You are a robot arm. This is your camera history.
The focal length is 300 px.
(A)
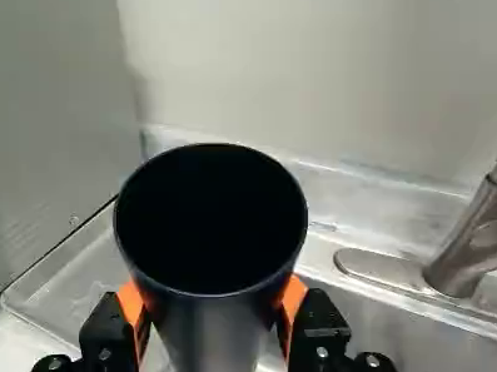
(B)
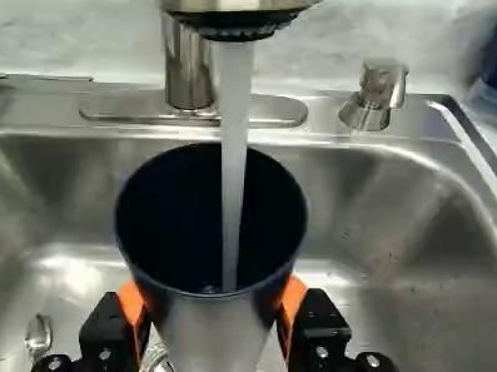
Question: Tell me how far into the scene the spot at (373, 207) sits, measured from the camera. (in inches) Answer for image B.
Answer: Its depth is about 14.4 inches.

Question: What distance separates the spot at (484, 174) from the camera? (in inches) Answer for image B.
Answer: I'd say 12.5 inches.

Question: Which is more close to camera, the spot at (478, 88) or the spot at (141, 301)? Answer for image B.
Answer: The nearer one is the spot at (141, 301).

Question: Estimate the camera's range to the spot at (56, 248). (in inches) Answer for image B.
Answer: Close to 15.9 inches.

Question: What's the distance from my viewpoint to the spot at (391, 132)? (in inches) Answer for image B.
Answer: About 14.1 inches.

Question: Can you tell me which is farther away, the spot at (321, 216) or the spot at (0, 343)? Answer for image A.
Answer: The spot at (321, 216).

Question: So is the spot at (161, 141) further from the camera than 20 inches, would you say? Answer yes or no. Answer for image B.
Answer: No.

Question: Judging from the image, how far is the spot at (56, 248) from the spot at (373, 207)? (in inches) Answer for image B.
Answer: The distance is about 17.1 inches.

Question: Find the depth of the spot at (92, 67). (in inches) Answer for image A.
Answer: That's 15.0 inches.

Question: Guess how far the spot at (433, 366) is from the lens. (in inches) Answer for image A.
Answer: Roughly 15.5 inches.

